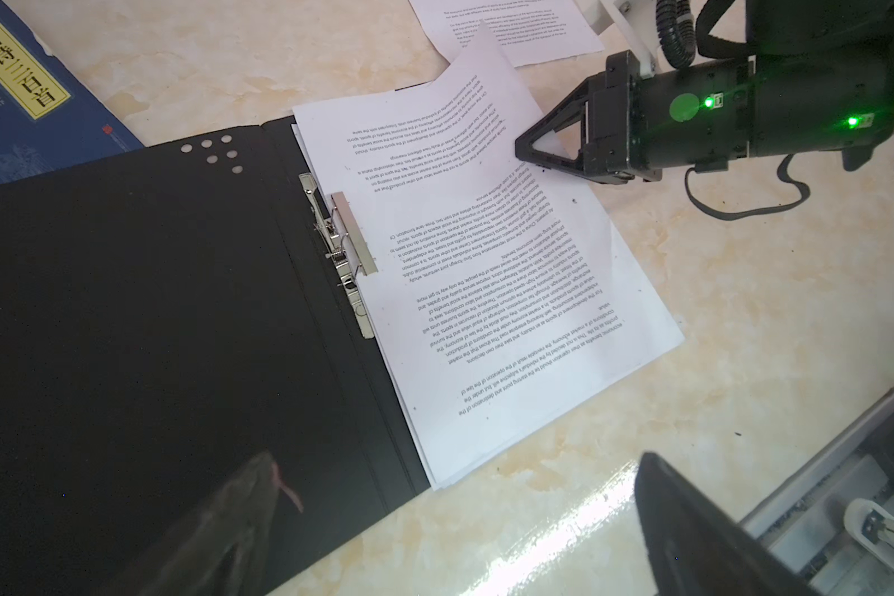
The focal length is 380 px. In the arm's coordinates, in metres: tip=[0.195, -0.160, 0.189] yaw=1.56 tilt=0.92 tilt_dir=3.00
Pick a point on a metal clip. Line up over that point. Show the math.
Metal clip: at (337, 254)
Going straight down, the gripper lands at: (404, 461)
Offset right in the image: about -0.058 m
Offset up in the image: about 0.136 m
Image right, in the arm's axes = (cos(yaw), sin(yaw)) = (cos(1.56), sin(1.56)) = (0.011, 1.000)
Image up, in the arm's axes = (-sin(yaw), cos(yaw)) = (-1.000, 0.011)
Move = offset right * image right + offset up * image up = -0.058 * (0.011, 1.000) + 0.136 * (-1.000, 0.011) = (-0.137, -0.057) m
New position = tip + move = (0.195, -0.160) + (-0.137, -0.057) = (0.058, -0.217) m
Distance to move = sqrt((-0.137)^2 + (-0.057)^2) = 0.148 m
Already lined up (within 0.02 m)? 0.148 >= 0.02, so no
